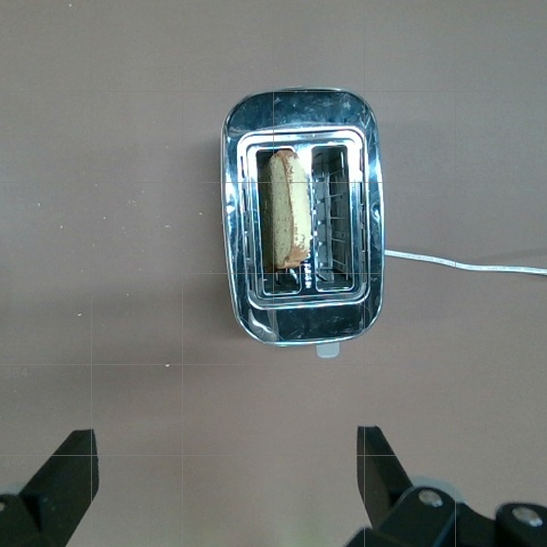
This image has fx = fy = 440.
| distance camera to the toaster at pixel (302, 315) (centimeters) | 43.1 |
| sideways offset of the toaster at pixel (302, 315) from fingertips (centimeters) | 5.8 right |
